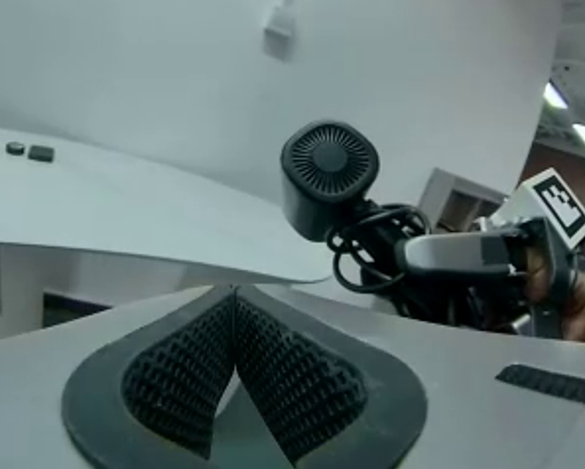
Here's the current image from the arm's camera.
Give me the depth of the spot at pixel x=440, y=272. Reply in plain English.
Answer: The distance from the camera to the spot at pixel x=440, y=272 is 19 centimeters.
Give a pixel on the dryer, and its distance along the optical axis in cm.
Answer: x=329, y=174, 22 centimeters
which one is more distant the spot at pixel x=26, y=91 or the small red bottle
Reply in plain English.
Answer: I can't find the small red bottle in this picture.
Range to the spot at pixel x=343, y=115? Reply in plain English.
Answer: From the viewpoint of this photo, the spot at pixel x=343, y=115 is 111 centimeters away.
